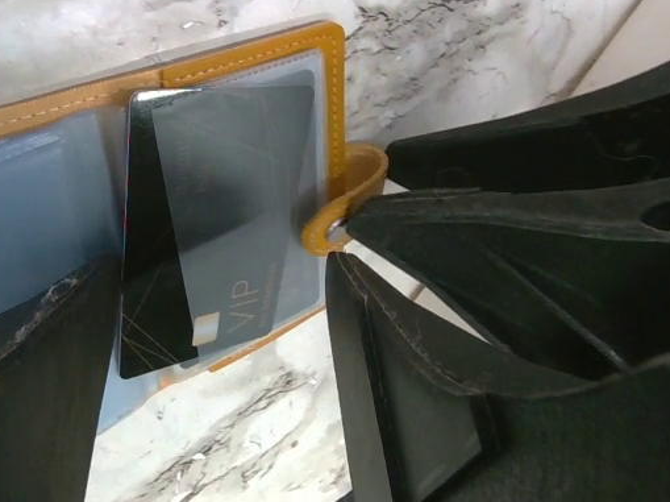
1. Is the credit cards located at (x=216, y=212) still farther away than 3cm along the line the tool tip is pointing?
No.
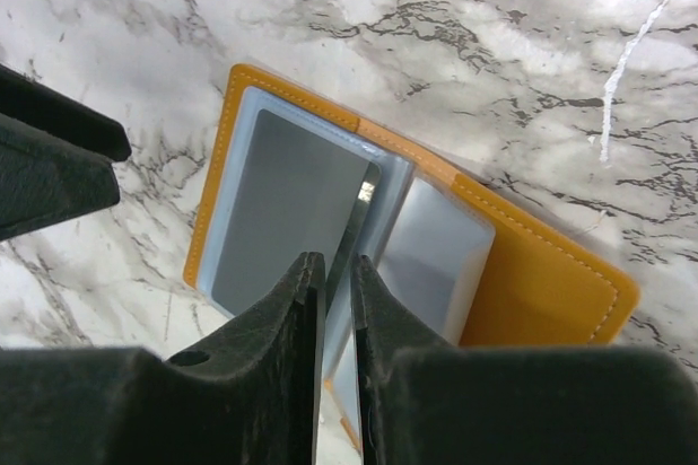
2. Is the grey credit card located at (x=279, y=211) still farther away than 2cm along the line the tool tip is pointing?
Yes.
